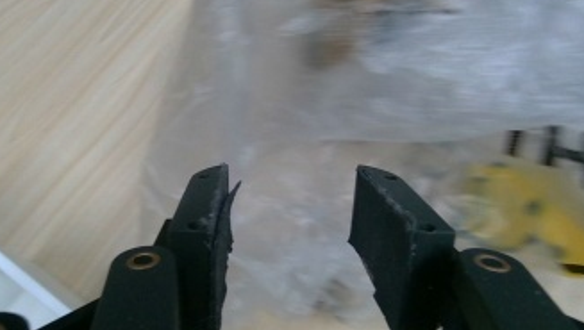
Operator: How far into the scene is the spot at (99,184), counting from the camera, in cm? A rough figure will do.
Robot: 24 cm
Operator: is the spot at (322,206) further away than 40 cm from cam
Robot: no
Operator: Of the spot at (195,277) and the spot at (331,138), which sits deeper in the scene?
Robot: the spot at (331,138)
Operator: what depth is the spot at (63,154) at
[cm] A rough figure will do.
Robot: 25 cm
